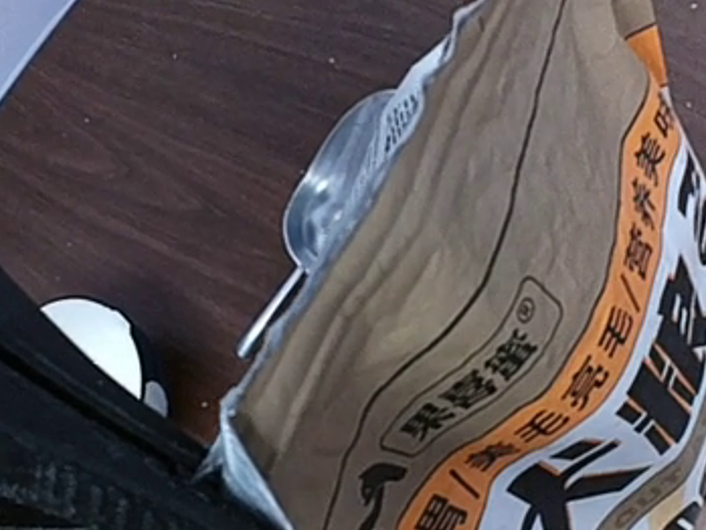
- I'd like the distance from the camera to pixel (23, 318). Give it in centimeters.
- 8.6 centimeters
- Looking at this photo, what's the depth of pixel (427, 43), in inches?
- 18.2 inches
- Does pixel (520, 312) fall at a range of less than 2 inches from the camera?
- No
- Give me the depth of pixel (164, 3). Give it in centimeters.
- 53.5 centimeters
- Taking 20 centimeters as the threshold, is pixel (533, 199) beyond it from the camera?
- No
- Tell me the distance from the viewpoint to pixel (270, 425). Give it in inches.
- 3.5 inches
